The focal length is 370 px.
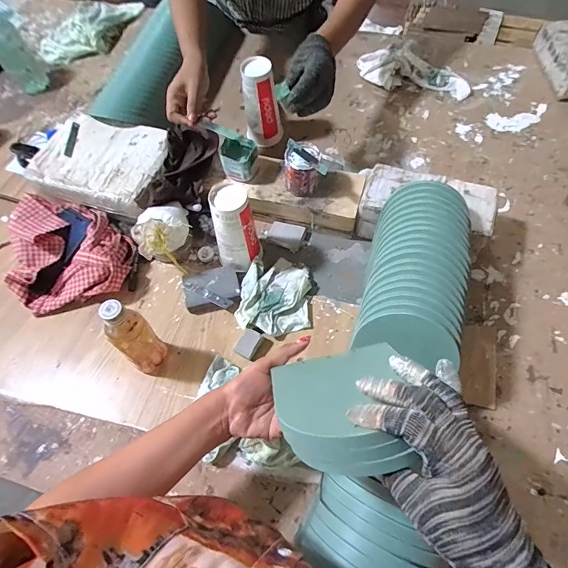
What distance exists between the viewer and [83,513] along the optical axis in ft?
0.767

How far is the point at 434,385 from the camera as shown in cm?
30.8

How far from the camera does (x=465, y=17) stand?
179.9 centimetres

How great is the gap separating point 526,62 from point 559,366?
803mm

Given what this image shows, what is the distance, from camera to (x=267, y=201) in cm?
73.7

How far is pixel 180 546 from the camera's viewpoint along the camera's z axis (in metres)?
0.243

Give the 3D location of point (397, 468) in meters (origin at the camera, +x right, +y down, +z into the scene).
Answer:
(0.089, 0.145, 0.294)

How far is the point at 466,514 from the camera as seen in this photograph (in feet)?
0.824

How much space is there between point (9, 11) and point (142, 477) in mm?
1301

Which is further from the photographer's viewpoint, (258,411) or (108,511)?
(258,411)

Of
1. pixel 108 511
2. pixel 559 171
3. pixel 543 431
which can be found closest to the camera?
pixel 108 511

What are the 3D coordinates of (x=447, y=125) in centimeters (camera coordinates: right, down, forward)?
(38.3, -37.1, 87.9)

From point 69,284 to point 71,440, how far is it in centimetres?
28.4

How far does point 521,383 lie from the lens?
599 millimetres

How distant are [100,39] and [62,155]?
47.8 centimetres

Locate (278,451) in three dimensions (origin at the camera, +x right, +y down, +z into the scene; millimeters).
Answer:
(-8, 244, 546)

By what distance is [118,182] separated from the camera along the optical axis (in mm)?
739

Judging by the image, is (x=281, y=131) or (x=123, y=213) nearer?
(x=123, y=213)

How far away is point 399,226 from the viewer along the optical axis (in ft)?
1.917

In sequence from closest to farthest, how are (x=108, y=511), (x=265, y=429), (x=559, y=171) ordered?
(x=108, y=511)
(x=265, y=429)
(x=559, y=171)

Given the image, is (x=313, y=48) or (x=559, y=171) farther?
(x=559, y=171)

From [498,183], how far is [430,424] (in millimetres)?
710

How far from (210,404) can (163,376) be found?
239mm
